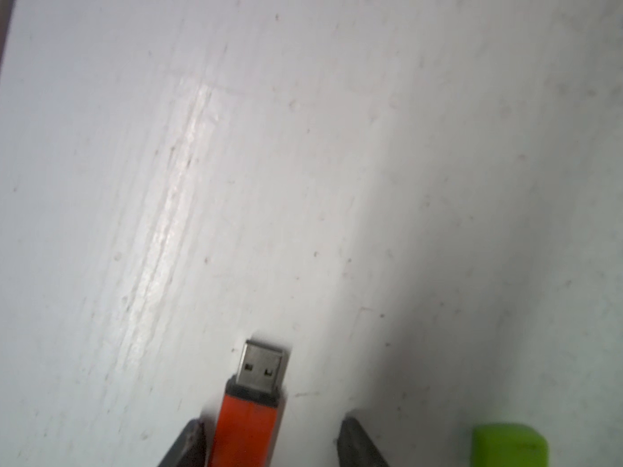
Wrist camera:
> how far left right up down to get on the orange usb drive
left: 0.9 centimetres; down: 0.1 centimetres
> how much do we shift the wrist sideways to center the fingers on the green cap
right: 6.9 centimetres
